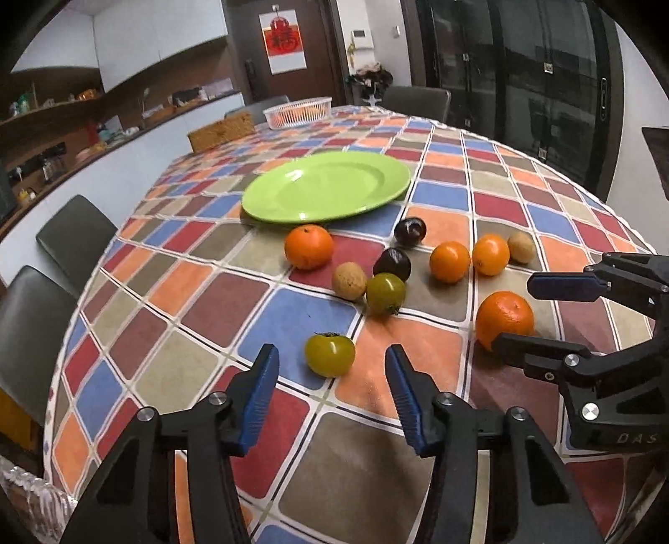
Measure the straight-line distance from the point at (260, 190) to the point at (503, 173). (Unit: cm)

38.4 cm

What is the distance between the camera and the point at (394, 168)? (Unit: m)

0.313 m

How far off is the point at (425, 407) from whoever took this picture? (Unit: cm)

7.3 cm

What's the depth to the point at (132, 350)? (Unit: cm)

18.3 cm

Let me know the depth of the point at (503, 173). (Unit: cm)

32.6 cm

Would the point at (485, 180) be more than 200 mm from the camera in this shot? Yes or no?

yes

